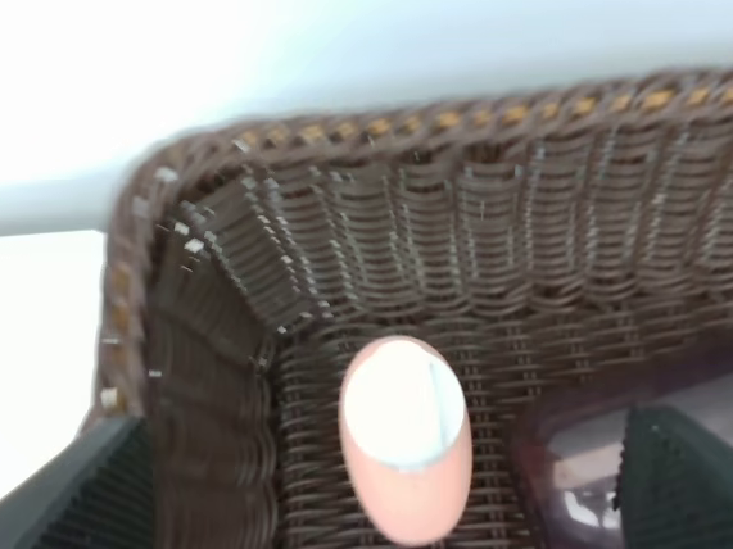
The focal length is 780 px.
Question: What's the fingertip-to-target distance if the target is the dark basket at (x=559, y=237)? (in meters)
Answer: 0.17

